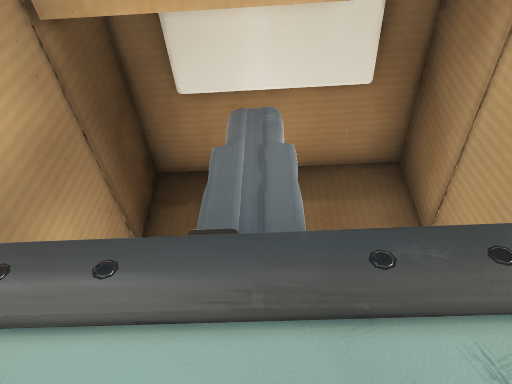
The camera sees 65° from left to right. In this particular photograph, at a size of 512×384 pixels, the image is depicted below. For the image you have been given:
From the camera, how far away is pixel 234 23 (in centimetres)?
28.7

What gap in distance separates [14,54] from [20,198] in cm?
7.4

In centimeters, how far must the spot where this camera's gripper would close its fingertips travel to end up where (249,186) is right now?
5.3

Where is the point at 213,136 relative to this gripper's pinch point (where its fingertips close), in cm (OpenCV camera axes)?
(-4.3, -3.0, 23.9)

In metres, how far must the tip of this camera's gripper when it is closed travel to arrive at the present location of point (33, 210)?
0.140

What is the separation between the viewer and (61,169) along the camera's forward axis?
24.6 centimetres

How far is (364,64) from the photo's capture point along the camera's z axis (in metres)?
0.309

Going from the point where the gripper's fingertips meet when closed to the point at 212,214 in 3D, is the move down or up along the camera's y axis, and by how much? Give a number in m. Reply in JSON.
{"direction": "down", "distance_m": 0.031}

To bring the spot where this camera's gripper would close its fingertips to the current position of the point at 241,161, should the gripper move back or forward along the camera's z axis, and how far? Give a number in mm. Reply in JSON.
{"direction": "back", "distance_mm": 38}

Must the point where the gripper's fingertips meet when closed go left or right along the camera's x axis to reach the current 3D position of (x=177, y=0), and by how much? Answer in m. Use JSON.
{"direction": "left", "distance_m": 0.041}

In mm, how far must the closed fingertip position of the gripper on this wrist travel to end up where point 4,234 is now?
138

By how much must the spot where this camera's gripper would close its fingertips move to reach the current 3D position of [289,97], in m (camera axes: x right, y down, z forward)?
(0.031, -0.062, 0.206)

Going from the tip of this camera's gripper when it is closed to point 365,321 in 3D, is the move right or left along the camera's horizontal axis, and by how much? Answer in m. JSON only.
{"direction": "right", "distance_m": 0.017}

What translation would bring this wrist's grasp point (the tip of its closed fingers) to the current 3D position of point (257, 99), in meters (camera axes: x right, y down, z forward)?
(0.001, -0.060, 0.207)

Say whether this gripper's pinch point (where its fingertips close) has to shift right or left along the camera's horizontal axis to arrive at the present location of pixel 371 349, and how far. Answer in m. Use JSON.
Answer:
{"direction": "right", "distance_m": 0.016}

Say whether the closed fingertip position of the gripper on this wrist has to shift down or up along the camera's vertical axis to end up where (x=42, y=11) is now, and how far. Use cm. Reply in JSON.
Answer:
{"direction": "up", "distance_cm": 7.2}

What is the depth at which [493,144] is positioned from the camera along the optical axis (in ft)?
0.806

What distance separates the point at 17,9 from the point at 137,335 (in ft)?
0.697

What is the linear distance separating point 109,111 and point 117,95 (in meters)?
0.024

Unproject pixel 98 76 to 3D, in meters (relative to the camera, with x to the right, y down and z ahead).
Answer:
(-0.118, -0.086, 0.299)
